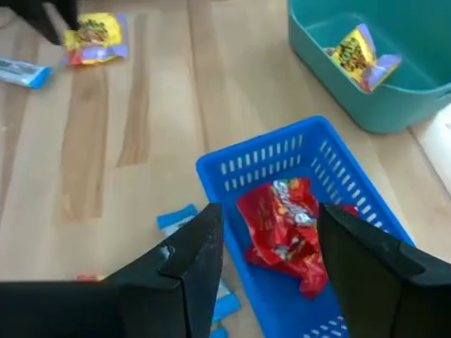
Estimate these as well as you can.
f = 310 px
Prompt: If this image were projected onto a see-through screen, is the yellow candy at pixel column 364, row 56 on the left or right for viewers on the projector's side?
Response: right

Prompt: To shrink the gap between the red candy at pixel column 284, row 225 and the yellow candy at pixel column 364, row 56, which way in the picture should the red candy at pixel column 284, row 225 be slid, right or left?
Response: right

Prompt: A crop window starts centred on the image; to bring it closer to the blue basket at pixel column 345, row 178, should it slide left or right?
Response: right

